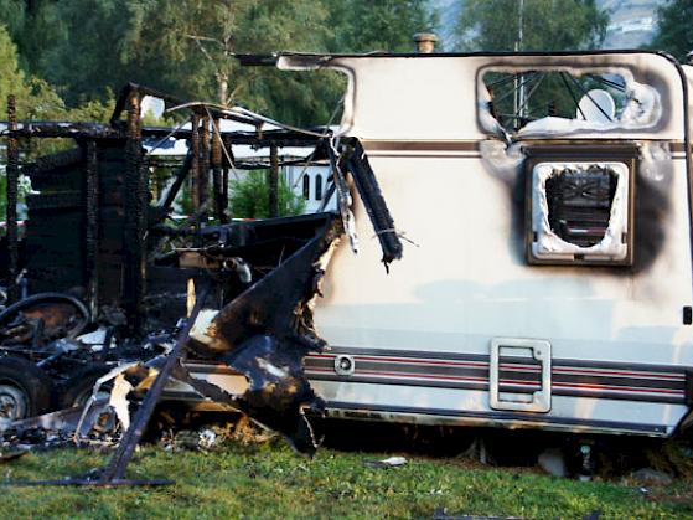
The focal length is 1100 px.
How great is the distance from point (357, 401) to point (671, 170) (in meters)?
2.58

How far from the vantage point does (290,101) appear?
45940 mm

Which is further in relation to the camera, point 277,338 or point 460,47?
point 460,47

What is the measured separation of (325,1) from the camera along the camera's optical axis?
51142 millimetres

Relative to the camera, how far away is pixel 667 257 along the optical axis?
275 inches

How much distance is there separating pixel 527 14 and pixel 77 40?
21360mm

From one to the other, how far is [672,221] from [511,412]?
1.62 m

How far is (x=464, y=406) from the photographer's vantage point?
7326 millimetres

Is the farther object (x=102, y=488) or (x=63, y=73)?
(x=63, y=73)

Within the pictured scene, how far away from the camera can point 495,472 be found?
730 cm

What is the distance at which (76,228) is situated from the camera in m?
10.8

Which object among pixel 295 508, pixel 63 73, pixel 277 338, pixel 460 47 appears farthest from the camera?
pixel 460 47

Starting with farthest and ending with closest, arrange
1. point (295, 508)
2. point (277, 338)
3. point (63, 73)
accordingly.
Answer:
point (63, 73)
point (277, 338)
point (295, 508)

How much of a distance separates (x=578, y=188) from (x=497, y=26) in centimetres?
4754

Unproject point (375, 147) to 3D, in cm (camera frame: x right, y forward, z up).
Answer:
(19, 749, 77)

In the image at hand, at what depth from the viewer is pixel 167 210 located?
1037cm

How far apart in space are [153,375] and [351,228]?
166cm

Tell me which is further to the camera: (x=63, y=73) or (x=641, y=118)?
(x=63, y=73)

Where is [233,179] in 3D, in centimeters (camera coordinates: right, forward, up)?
(-210, 2050, 150)

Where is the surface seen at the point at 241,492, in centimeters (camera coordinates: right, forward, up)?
(-62, 650, -137)

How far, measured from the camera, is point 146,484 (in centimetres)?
654

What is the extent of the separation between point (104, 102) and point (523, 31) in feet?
70.0

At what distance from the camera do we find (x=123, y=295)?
1020 centimetres
